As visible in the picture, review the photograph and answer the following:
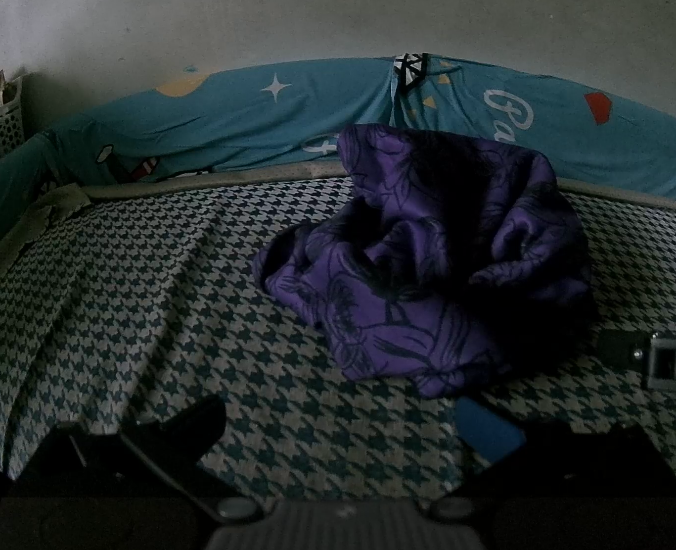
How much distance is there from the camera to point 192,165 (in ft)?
1.86

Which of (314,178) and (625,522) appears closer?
(625,522)

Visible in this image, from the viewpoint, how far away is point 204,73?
56.5 cm

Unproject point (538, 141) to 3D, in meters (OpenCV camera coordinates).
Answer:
(0.305, -0.214, 0.485)

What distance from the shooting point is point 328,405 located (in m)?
0.25

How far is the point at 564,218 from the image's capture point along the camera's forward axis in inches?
10.25

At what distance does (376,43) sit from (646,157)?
505 mm

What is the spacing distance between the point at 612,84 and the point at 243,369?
75.6 cm

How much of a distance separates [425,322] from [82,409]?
291 millimetres

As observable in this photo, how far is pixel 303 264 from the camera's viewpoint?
0.32m

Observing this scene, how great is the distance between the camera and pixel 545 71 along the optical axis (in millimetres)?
500

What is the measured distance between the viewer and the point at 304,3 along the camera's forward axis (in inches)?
19.24

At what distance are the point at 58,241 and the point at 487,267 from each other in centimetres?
59.8

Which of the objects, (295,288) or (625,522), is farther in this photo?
(295,288)

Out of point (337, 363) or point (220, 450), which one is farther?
point (337, 363)

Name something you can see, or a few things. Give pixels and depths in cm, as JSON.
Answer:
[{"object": "crumpled purple garment", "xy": [436, 267], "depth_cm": 26.9}, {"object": "houndstooth bed cover", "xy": [139, 293], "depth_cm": 37.2}]

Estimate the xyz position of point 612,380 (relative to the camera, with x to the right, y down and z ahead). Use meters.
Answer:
(0.232, 0.083, 0.239)

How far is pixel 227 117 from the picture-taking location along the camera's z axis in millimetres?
531
